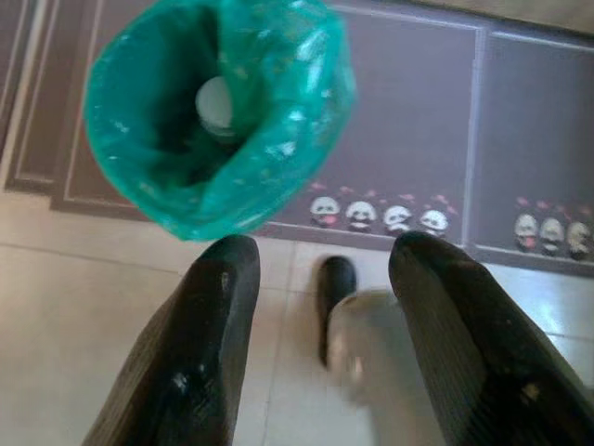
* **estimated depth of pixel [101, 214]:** 63.4 centimetres.
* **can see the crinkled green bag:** True.
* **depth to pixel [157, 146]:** 49.0 centimetres.
